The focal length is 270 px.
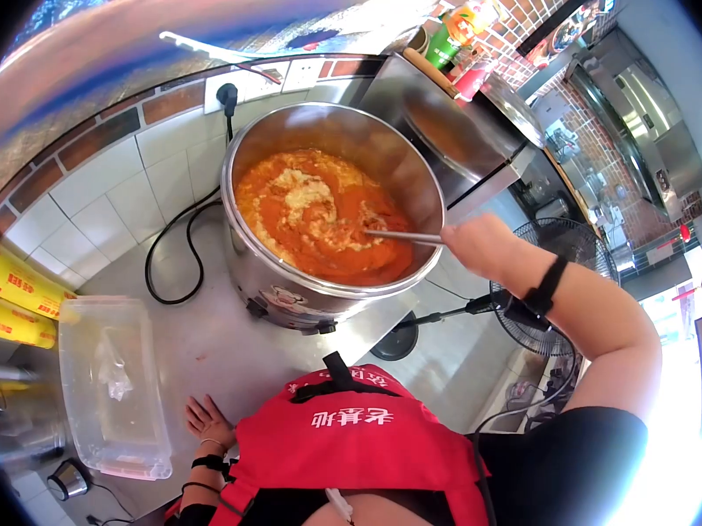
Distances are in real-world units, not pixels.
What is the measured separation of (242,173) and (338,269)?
293mm

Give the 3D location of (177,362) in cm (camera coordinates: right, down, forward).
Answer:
(-43.4, 24.4, 53.8)

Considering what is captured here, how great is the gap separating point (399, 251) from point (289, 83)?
1.431 ft

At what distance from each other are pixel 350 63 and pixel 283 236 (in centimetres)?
45.9

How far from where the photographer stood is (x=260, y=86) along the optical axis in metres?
0.439

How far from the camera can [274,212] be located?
51.1cm

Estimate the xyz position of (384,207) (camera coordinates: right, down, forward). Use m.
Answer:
(0.082, -0.136, 0.651)

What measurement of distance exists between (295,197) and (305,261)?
15.7 centimetres

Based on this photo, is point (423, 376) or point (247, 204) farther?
point (423, 376)

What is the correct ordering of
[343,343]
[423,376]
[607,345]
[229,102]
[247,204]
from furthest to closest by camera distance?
[423,376] > [343,343] > [247,204] > [229,102] > [607,345]

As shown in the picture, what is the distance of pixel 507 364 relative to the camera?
74.94 inches

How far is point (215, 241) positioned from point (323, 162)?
35.5cm

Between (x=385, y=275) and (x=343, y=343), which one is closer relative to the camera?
(x=385, y=275)

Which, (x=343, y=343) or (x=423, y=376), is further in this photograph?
(x=423, y=376)

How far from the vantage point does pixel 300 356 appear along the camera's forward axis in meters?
0.648

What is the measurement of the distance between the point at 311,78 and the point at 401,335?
4.818ft

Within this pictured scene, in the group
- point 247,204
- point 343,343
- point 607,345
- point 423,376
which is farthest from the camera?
point 423,376

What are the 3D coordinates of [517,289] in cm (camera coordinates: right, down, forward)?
(19.8, 3.1, 27.8)

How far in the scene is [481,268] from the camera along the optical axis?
0.321 m

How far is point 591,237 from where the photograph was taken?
2.184 meters

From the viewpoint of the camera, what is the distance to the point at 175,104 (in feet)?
1.119

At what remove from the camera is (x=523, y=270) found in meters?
0.270

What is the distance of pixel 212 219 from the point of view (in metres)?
0.665
